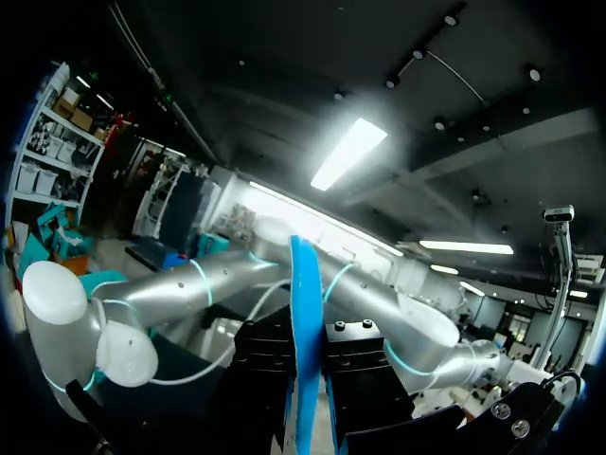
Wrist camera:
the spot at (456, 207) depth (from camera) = 106.6in.
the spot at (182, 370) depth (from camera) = 19.2in.
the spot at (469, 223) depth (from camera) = 107.6in.
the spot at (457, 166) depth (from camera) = 67.8in.
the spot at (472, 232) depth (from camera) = 120.5in.
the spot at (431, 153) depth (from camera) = 81.8in.
